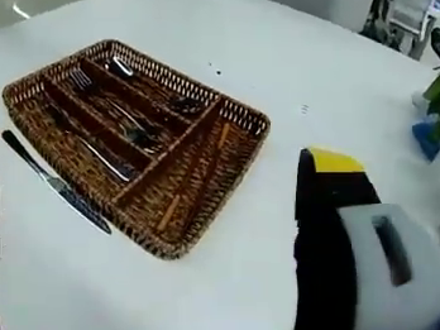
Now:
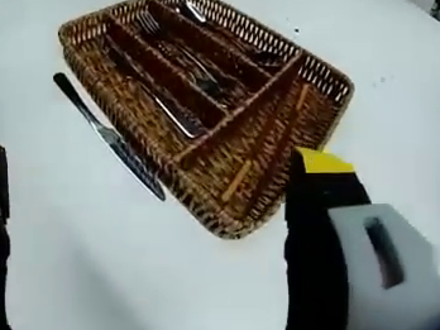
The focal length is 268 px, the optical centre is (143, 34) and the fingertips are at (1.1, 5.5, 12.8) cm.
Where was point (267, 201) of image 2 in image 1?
[198, 226]
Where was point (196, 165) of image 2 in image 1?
[133, 202]
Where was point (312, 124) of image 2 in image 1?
[234, 158]
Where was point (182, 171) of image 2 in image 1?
[120, 209]
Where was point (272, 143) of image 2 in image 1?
[198, 178]
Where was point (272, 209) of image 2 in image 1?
[200, 233]
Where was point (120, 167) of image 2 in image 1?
[70, 209]
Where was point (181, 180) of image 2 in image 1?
[120, 216]
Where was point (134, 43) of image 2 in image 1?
[69, 102]
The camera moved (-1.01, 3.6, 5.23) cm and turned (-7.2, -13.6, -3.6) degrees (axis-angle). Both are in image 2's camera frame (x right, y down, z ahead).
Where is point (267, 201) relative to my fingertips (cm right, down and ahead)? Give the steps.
Same point in image 1: (198, 226)
Lens distortion: too large to triangulate
Estimated depth ~ 20.7 cm
Right of the camera ~ 12.3 cm
Down from the camera ~ 16.6 cm
Offset = (right, down, depth) - fingertips = (12.3, 16.6, 20.7) - (1.1, 5.5, 12.8) = (11.2, 11.1, 7.9) cm
Between the fingers? no
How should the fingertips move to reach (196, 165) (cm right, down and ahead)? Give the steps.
Same point in image 1: (133, 202)
Lens distortion: too large to triangulate
Estimated depth ~ 25.1 cm
Right of the camera ~ 5.5 cm
Down from the camera ~ 13.6 cm
Offset = (right, down, depth) - fingertips = (5.5, 13.6, 25.1) - (1.1, 5.5, 12.8) = (4.4, 8.1, 12.3) cm
Between the fingers? no
